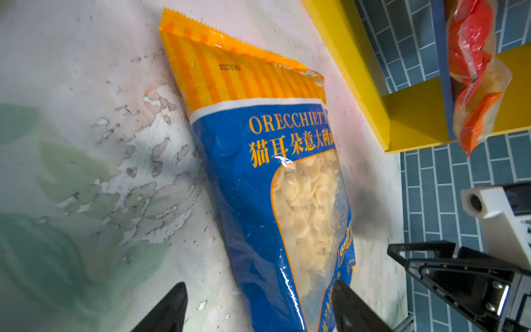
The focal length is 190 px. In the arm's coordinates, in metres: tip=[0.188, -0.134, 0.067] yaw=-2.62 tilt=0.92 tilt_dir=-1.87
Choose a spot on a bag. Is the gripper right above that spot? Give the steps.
Bag: at (273, 186)
Spot straight below the gripper: (197, 262)
Error right in the image ≈ 0.030 m
Error up in the image ≈ 0.051 m
Image right, in the arm's axes = (cos(yaw), sin(yaw)) = (cos(-2.62), sin(-2.62)) = (-0.867, -0.498)
Image up, in the arm's axes = (-sin(yaw), cos(yaw)) = (0.498, -0.867)
Move = error right × image right + error up × image up = 0.030 × (-0.867, -0.498) + 0.051 × (0.498, -0.867) = (-0.001, -0.059) m
New position = tip + move = (0.188, -0.134) + (-0.001, -0.059) = (0.187, -0.193) m
Length of the move = √((-0.001)² + (-0.059)²) = 0.059 m
Lined up (within 0.02 m)? 0.059 ≥ 0.02, so no
